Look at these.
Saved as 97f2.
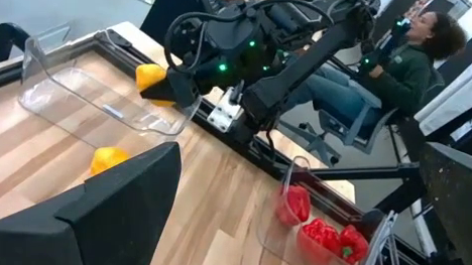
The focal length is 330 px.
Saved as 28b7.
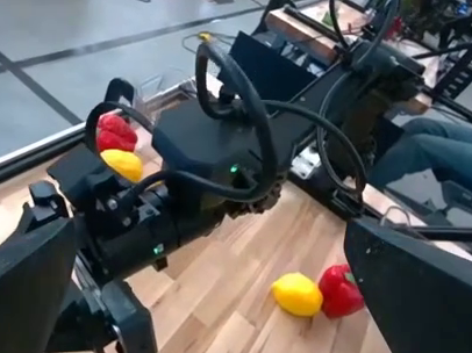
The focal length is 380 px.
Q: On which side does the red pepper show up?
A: right
